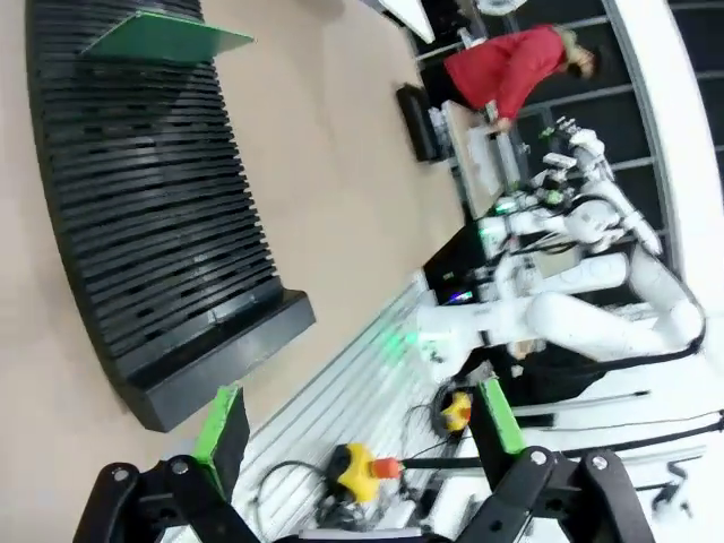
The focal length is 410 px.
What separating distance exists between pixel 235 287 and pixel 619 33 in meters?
4.915

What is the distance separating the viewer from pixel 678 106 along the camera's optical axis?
325.0 centimetres

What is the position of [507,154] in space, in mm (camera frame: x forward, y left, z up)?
(3472, -1329, 1124)

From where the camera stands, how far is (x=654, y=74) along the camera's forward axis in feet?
10.641

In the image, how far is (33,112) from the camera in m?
0.180

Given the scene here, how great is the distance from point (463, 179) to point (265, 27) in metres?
1.646

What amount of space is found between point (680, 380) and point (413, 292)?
11.750 ft

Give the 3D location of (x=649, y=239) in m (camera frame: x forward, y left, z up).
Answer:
(0.876, -0.746, 0.099)

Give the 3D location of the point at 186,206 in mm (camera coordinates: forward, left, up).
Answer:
(282, 130, 53)

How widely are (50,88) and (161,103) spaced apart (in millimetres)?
95

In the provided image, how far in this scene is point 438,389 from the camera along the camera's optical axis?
1.070 meters

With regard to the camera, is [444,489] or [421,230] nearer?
[421,230]

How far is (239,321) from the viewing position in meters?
0.298

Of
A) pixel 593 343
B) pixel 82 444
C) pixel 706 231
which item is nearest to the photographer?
pixel 82 444

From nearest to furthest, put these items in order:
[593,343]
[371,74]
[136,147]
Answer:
[136,147]
[371,74]
[593,343]

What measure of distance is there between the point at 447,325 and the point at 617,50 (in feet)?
14.281

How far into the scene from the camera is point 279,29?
0.466 metres

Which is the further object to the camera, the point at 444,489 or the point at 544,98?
the point at 544,98

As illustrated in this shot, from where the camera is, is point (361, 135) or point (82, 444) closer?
point (82, 444)

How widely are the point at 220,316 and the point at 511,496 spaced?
25.3 centimetres

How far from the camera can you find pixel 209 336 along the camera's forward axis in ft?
0.897

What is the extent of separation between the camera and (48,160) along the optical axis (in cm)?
18.6

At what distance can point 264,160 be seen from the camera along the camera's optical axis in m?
0.406
